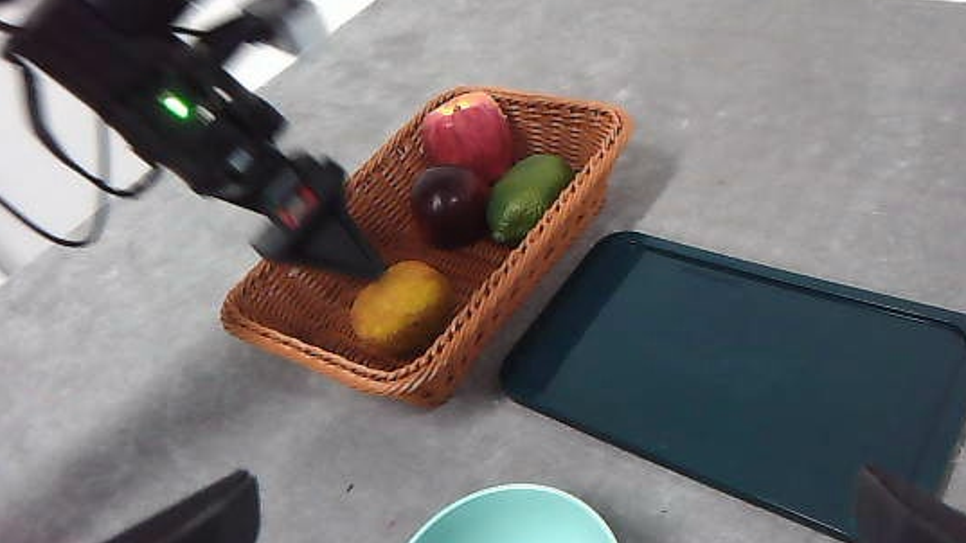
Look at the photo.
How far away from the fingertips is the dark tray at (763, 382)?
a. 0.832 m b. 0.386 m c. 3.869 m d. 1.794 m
b
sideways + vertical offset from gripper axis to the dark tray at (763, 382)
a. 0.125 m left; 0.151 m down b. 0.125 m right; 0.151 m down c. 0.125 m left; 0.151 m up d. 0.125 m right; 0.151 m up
b
